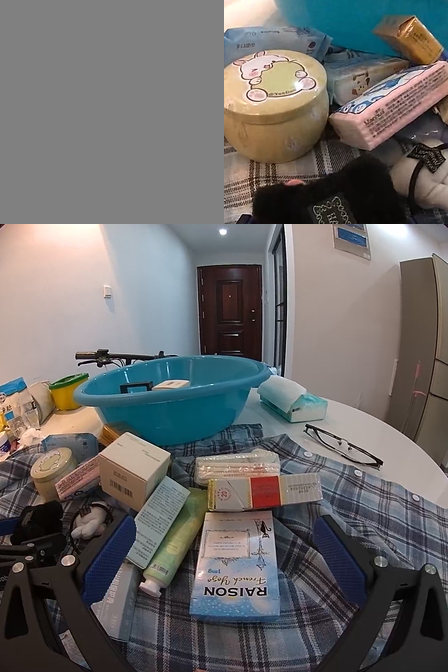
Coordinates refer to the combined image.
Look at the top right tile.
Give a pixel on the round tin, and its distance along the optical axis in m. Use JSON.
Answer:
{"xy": [269, 104], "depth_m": 0.119}

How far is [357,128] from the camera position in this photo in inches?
4.79

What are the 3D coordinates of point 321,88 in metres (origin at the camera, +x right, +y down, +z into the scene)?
(-0.008, -0.013, 0.135)

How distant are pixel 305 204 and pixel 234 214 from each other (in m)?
0.055

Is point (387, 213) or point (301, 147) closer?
point (387, 213)

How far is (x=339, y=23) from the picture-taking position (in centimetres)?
22.4

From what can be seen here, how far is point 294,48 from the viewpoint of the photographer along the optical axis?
0.574 feet

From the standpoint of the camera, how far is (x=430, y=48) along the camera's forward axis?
160mm

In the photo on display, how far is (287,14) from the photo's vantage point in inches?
10.16

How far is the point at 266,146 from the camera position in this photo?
0.133 m

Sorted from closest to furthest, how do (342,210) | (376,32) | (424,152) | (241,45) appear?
(342,210)
(424,152)
(241,45)
(376,32)

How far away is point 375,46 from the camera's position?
23.5cm

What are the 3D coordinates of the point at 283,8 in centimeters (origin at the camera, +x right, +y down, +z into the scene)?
(-5.8, -12.0, 25.6)

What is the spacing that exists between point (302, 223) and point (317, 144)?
78mm

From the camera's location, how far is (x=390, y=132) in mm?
125

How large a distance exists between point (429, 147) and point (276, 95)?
92 millimetres

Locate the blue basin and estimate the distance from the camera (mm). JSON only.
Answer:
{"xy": [364, 2], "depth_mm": 190}

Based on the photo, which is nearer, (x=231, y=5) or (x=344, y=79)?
(x=344, y=79)

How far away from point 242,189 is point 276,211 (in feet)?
0.160
